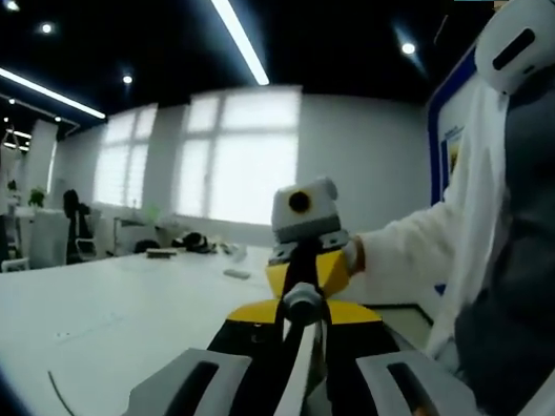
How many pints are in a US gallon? There are 8 US pints in a US gallon.
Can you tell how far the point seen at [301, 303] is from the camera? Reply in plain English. The depth is 11 cm.
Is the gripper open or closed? It looks nearly closed.
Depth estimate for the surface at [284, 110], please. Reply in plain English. The surface at [284, 110] sits about 253 cm away.
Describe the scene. A gripper with grey, black and yellow parts is in front of a long white table in an office-like room. Someone in a white sleeve and dark vest stands on the right, reaching toward a similar white and yellow device. Bright windows line the back wall, and strip lights hang from a dark ceiling.
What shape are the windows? The windows are rectangular.
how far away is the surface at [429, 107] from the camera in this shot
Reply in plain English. It's about 194 cm away.
